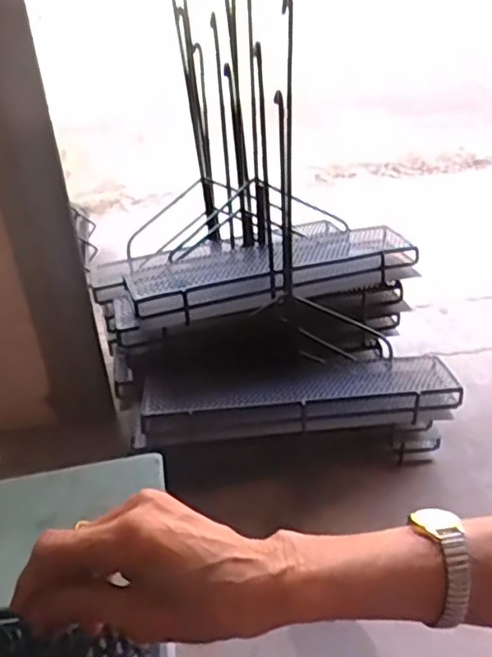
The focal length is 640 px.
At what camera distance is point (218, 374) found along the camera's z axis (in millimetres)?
1354

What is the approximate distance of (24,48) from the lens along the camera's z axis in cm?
111.2

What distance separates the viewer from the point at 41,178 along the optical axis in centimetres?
127.6

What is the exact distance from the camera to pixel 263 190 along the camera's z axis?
1462 millimetres

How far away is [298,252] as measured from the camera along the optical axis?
150.4 centimetres

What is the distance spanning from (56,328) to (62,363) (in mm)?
97

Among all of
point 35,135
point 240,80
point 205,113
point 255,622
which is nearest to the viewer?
point 255,622

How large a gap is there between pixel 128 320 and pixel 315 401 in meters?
0.421

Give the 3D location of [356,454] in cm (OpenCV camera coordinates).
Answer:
(24.4, 27.5, 141.5)

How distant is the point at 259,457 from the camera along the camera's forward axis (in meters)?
1.350

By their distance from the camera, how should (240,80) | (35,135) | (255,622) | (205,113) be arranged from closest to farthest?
(255,622)
(35,135)
(240,80)
(205,113)

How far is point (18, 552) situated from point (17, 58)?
880mm

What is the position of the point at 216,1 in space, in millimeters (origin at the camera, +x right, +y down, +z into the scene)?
(-62, -674, 1287)

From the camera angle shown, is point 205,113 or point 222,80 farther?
point 205,113

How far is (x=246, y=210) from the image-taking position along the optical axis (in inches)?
61.17

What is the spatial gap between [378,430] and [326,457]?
0.126 meters

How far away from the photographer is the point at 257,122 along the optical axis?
1340 mm

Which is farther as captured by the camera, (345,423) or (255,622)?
(345,423)

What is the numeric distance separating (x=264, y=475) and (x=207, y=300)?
15.27 inches

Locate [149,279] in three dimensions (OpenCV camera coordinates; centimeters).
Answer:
(-21.2, -10.9, 140.8)

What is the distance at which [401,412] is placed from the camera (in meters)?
1.284

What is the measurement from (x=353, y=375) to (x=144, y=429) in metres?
0.442

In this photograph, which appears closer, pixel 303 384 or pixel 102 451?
pixel 303 384
